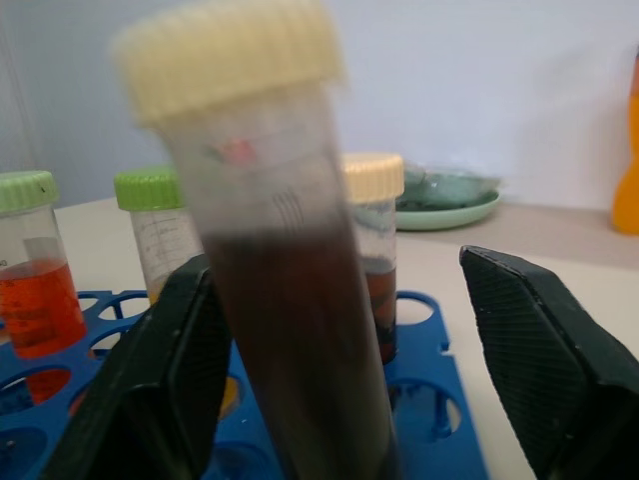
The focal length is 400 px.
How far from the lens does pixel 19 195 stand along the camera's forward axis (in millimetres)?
149

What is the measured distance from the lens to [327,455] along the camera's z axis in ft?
0.246

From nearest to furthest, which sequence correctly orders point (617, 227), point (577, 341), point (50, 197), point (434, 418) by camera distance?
point (577, 341), point (434, 418), point (50, 197), point (617, 227)

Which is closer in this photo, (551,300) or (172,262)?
(551,300)

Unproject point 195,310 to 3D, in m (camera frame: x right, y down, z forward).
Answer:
(-0.021, 0.013, 0.067)

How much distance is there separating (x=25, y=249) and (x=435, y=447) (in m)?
0.165

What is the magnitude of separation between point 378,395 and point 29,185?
0.151m

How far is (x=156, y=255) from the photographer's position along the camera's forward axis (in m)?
0.141

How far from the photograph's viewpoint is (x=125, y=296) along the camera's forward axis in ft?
0.691

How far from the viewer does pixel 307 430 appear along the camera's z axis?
73 millimetres

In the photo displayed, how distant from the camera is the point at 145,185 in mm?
132

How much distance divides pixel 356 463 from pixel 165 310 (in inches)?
1.87

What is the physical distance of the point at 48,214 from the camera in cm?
15.7

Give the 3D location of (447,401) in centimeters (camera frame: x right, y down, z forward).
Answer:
(4.4, 5.6, 13.2)

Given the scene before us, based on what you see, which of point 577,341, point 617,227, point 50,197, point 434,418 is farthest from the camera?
point 617,227

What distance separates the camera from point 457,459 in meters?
0.102

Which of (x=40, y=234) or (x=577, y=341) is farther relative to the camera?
(x=40, y=234)

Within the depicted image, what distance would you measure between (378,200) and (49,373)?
145mm

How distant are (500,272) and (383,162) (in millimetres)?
63

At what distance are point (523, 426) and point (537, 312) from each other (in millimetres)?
22

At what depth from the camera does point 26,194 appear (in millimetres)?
150

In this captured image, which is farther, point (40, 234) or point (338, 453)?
point (40, 234)

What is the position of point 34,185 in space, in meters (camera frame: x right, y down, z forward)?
(-0.109, -0.020, 0.151)
